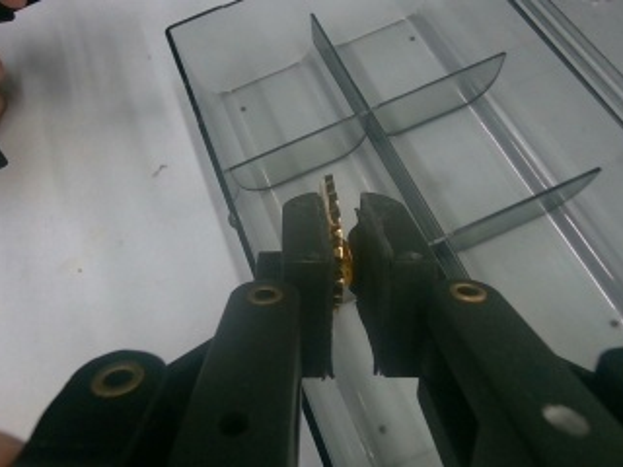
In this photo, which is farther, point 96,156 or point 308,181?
point 96,156

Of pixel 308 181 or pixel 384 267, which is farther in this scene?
pixel 308 181

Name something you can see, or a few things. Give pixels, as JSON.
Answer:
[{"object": "small gold screw", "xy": [335, 228]}]

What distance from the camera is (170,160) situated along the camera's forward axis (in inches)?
7.95

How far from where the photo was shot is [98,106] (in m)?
0.22

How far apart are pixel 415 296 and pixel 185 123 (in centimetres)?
16.8

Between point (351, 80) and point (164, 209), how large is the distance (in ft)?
0.33

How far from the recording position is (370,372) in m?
0.15

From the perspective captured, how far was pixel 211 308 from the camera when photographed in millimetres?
172

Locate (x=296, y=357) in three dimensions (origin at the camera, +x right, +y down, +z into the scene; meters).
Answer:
(-0.002, 0.018, 0.061)

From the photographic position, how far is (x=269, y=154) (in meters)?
0.17

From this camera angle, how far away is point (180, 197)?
0.634 ft

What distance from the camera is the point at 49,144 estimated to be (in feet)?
0.71

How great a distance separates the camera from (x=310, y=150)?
174 millimetres

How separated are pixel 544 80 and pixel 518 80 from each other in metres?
0.01

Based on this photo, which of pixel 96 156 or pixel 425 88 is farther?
pixel 96 156

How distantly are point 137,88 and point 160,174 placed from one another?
0.06 metres

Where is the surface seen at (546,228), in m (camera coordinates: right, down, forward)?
(0.090, -0.002, 0.163)
